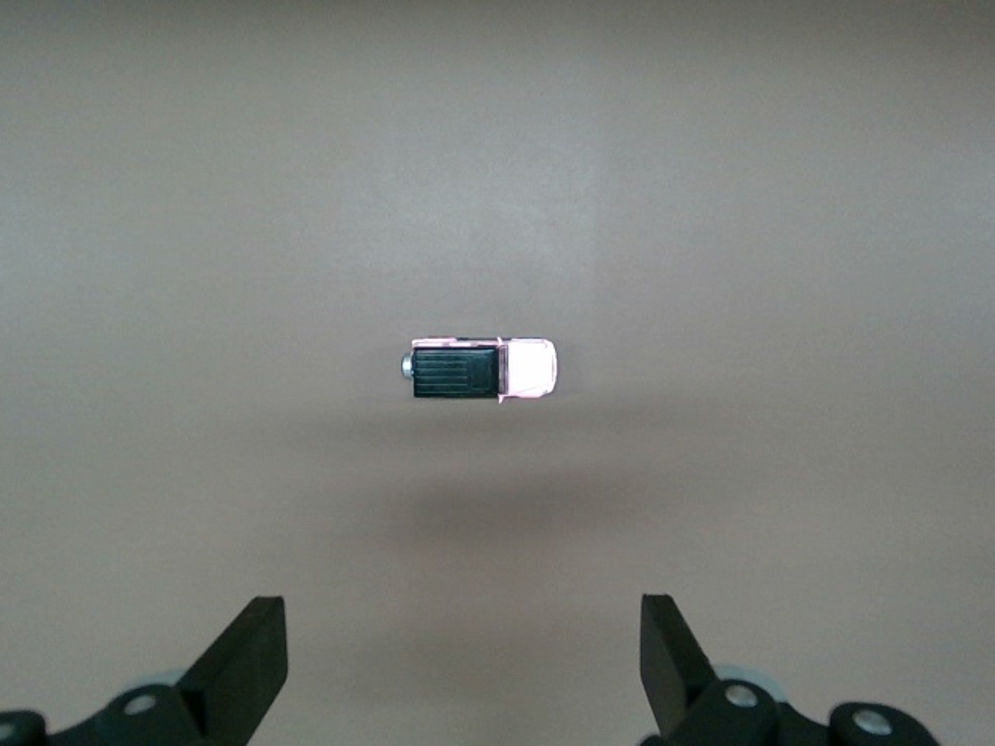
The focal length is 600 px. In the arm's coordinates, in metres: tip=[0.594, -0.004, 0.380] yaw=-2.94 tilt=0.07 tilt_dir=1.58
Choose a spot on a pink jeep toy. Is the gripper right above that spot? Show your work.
Pink jeep toy: at (481, 369)
Spot straight below the gripper: (495, 388)
Gap right in the picture ≈ -0.012 m
Gap up in the picture ≈ 0.017 m
Picture right, in the arm's axes = (cos(yaw), sin(yaw)) = (cos(-2.94), sin(-2.94)) = (-0.980, -0.200)
Picture up, in the arm's axes = (-sin(yaw), cos(yaw)) = (0.200, -0.980)
Move = gap right * picture right + gap up * picture up = -0.012 * (-0.980, -0.200) + 0.017 * (0.200, -0.980) = (0.015, -0.014) m
New position = tip + move = (0.594, -0.004) + (0.015, -0.014) = (0.609, -0.018) m
Length of the move = sqrt(0.015^2 + (-0.014)^2) = 0.021 m
Lined up (within 0.02 m)? 0.021 >= 0.02, so no
